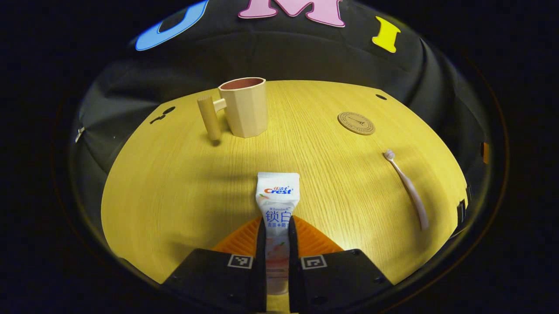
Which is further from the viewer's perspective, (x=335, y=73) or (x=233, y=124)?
(x=335, y=73)

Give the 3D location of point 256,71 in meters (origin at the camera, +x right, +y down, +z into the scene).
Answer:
(-0.082, -0.362, 0.404)

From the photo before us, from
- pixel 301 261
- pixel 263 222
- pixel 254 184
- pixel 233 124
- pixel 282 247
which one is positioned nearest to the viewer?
pixel 301 261

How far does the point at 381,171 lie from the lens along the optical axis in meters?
0.186

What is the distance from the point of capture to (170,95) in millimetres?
389

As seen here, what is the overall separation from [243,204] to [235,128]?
0.146m

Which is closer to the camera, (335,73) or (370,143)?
(370,143)

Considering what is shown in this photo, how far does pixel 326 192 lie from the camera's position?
169 millimetres

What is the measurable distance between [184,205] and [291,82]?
516 mm

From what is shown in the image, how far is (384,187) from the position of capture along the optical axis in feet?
0.544

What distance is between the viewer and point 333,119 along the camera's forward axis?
0.278 metres

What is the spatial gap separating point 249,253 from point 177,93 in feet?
2.107

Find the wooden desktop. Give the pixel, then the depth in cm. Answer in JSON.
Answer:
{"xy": [175, 183], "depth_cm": 17.5}

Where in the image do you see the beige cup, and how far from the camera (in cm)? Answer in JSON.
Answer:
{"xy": [245, 106], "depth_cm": 19.4}

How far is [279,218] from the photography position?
0.126 meters

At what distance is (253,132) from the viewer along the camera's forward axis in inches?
9.32

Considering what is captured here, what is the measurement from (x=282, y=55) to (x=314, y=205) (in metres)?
0.505

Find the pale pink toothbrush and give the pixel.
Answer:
(413,193)

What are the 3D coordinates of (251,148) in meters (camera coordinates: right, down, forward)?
(-0.045, -0.021, 0.222)

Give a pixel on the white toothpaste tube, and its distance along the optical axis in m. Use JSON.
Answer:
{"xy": [278, 198], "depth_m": 0.143}

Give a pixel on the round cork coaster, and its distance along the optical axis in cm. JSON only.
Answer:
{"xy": [356, 122], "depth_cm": 26.8}

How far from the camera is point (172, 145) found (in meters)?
0.234
